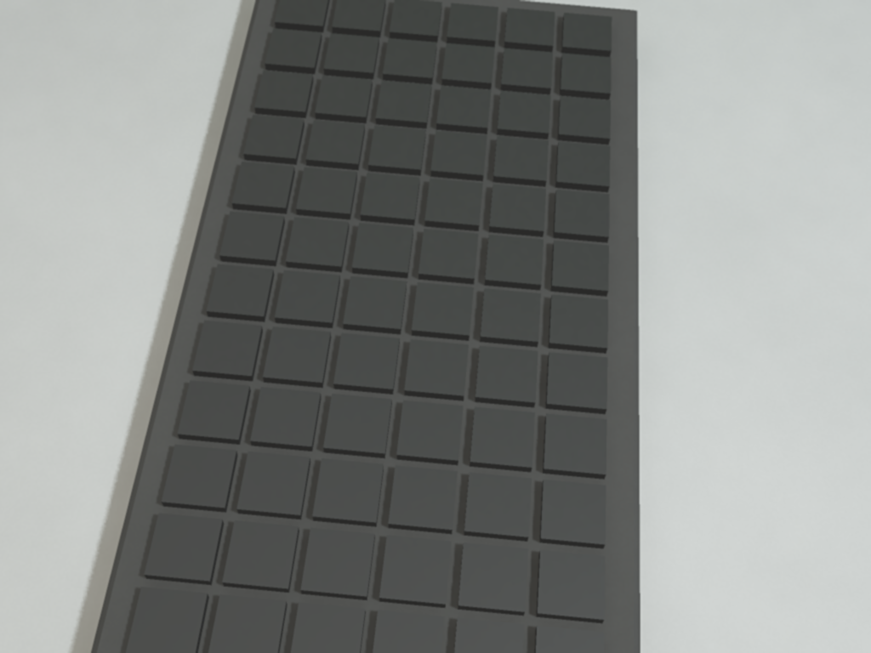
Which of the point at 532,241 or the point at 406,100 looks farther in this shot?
the point at 406,100

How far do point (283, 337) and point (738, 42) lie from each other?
7.92 inches

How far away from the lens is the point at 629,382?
31.0cm

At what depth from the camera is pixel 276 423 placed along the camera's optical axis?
29.7 centimetres

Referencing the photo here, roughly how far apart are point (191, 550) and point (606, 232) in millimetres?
147

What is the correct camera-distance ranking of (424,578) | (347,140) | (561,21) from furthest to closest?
1. (561,21)
2. (347,140)
3. (424,578)

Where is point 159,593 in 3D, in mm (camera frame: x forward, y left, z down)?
(272, 66, 64)

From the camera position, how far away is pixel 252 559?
0.28 metres

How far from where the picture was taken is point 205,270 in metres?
0.33

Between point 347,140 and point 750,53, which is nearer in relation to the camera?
point 347,140

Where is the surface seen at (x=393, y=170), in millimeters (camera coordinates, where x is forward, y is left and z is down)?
(345, 13, -47)

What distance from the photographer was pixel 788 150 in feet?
1.23

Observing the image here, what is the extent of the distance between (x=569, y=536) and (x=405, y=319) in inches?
3.05

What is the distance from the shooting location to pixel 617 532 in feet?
0.94

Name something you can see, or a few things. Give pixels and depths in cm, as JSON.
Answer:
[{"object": "keyboard", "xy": [403, 346], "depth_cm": 31.4}]

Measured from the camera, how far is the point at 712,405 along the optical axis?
0.32m

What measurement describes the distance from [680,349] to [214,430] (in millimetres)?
135

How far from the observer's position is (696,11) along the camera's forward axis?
0.41 meters
